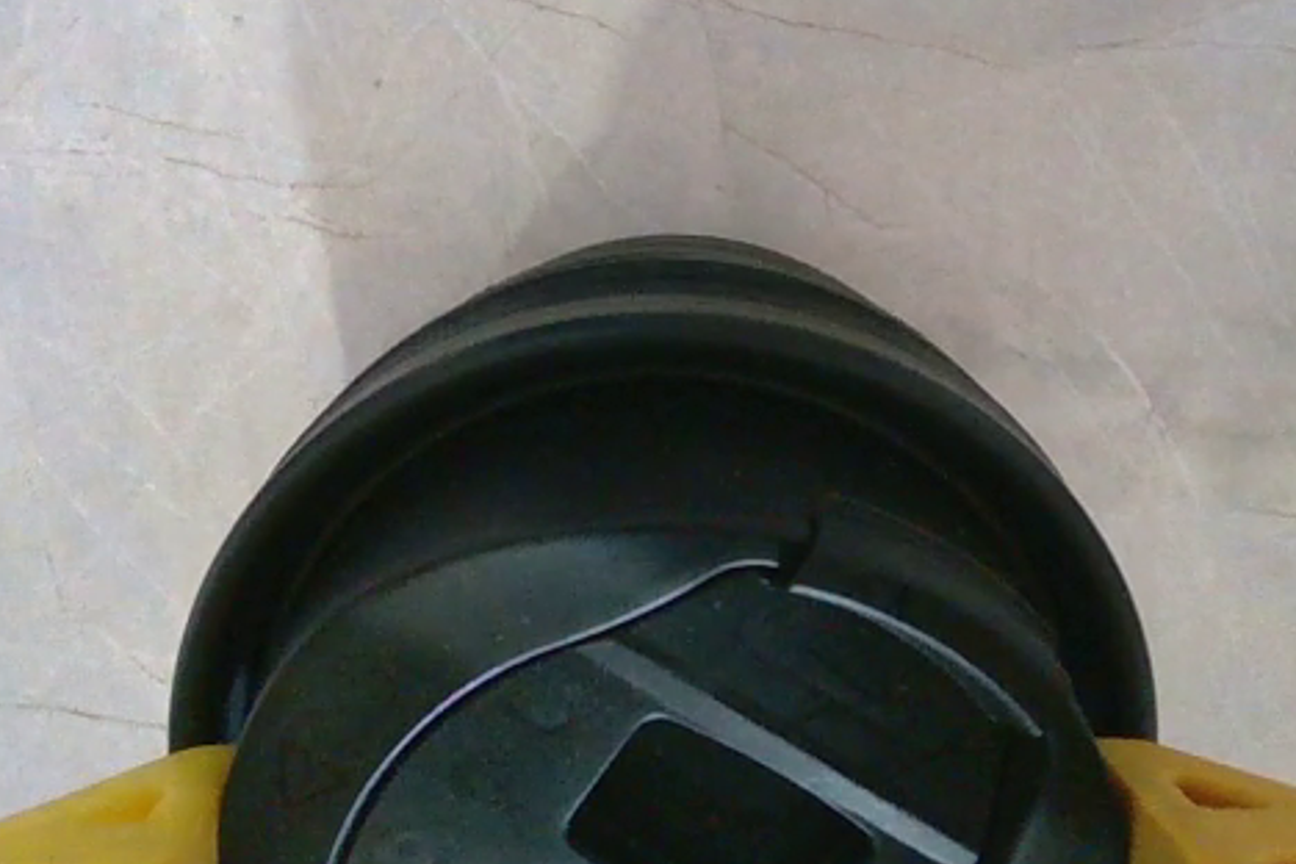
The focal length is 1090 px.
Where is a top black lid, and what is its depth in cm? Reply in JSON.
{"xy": [666, 790], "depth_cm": 8.1}
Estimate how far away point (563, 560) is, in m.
0.07
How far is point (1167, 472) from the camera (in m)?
0.16
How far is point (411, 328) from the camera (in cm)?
15.9
